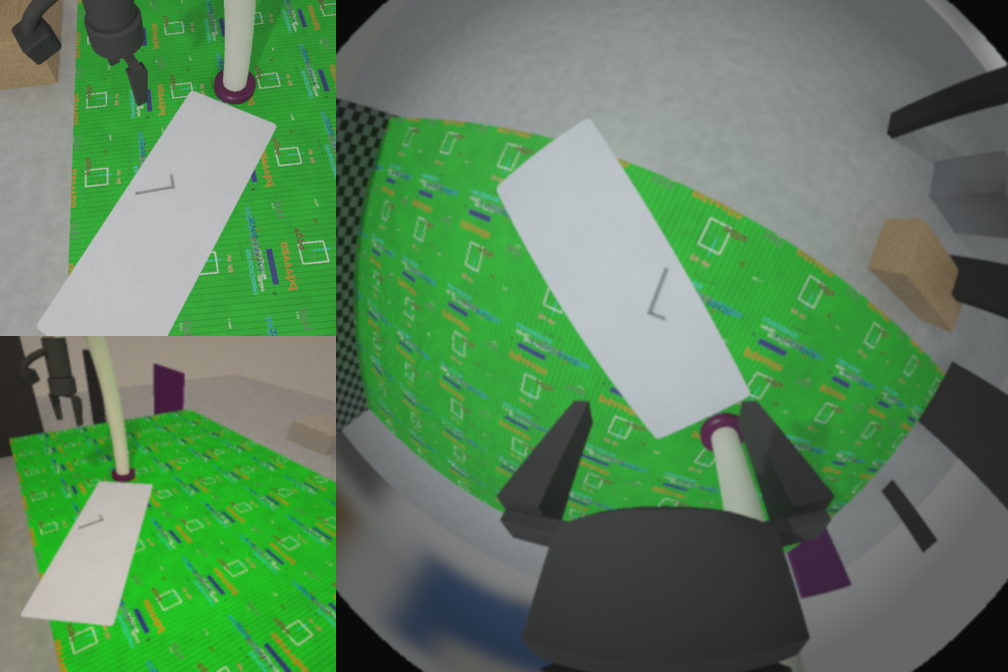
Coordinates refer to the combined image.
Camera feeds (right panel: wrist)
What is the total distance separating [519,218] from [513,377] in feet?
0.97

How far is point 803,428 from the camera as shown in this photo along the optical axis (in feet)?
1.63

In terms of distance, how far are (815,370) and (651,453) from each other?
36.3 centimetres

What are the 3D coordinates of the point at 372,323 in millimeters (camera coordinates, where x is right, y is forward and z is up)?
(-872, 413, 16)

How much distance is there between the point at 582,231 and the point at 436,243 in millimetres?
338

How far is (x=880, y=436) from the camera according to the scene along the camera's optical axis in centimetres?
52.8

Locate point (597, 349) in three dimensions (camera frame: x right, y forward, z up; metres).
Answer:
(-0.125, 0.433, -0.023)

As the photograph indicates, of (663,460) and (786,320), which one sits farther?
(663,460)

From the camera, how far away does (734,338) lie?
1.408 feet

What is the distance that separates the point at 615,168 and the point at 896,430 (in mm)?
905

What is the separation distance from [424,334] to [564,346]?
38.8 cm

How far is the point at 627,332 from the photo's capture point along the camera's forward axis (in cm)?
42.4

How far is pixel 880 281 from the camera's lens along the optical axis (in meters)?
1.08

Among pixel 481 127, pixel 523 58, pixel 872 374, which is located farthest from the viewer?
pixel 523 58

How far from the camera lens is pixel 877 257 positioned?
3.263ft

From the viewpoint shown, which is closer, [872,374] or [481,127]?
[481,127]

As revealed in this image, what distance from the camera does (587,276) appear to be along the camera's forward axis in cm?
39.4

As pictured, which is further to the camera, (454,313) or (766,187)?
(766,187)

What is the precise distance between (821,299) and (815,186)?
89.5 cm

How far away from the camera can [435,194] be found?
0.33 metres

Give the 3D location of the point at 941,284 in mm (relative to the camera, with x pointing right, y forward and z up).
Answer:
(1317, 801, 228)

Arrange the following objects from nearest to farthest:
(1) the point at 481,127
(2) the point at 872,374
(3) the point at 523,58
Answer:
(1) the point at 481,127, (2) the point at 872,374, (3) the point at 523,58

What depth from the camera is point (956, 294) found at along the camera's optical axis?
0.77 meters
